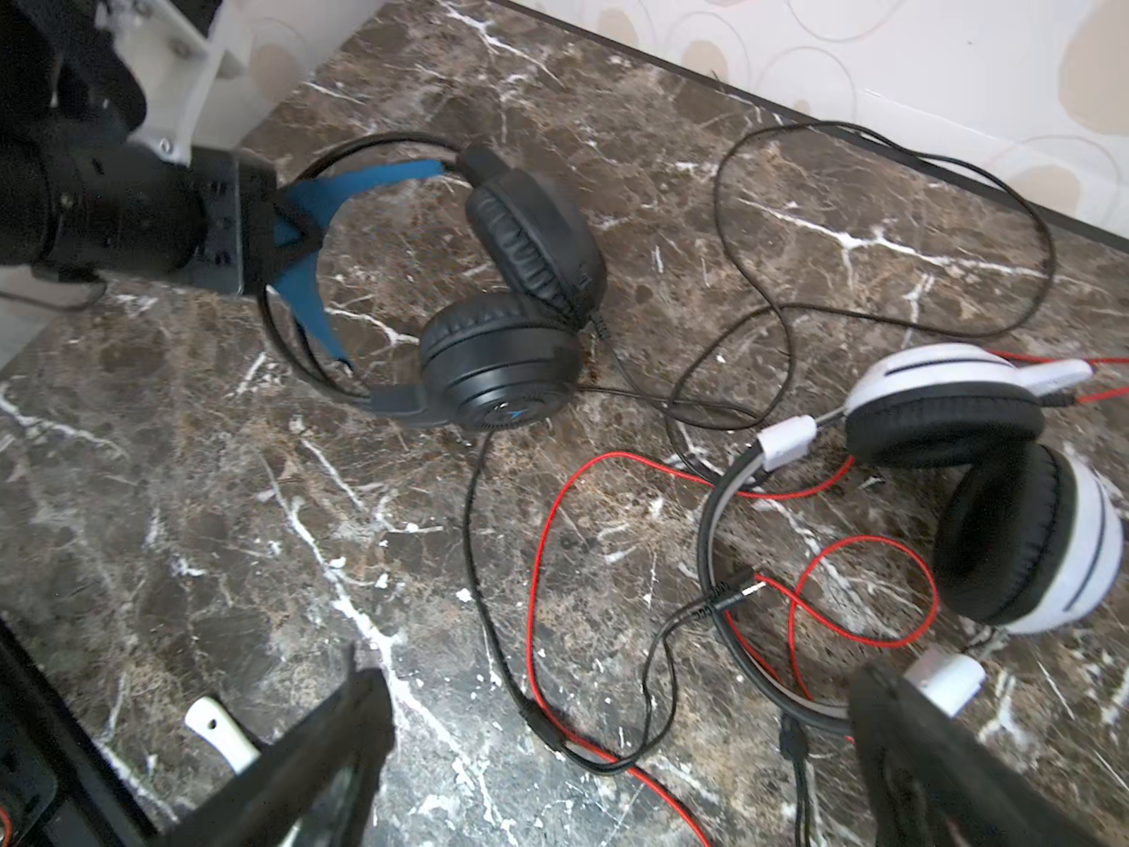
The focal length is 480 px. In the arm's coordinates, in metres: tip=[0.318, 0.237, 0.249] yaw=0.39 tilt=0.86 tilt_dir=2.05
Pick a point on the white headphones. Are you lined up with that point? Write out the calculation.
White headphones: at (1009, 500)
Going straight down, the gripper lands at: (655, 645)
Offset right in the image ~ 0.185 m
Offset up in the image ~ 0.063 m
Image right, in the arm's axes = (cos(yaw), sin(yaw)) = (cos(0.39), sin(0.39)) = (0.925, 0.380)
Image up, in the arm's axes = (-sin(yaw), cos(yaw)) = (-0.380, 0.925)
Move = offset right * image right + offset up * image up = 0.185 * (0.925, 0.380) + 0.063 * (-0.380, 0.925) = (0.147, 0.129) m
Goal = tip + move = (0.318, 0.237) + (0.147, 0.129) = (0.465, 0.366) m
Length of the move = sqrt(0.147**2 + 0.129**2) = 0.196 m
Lined up (within 0.02 m)? 0.196 >= 0.02, so no
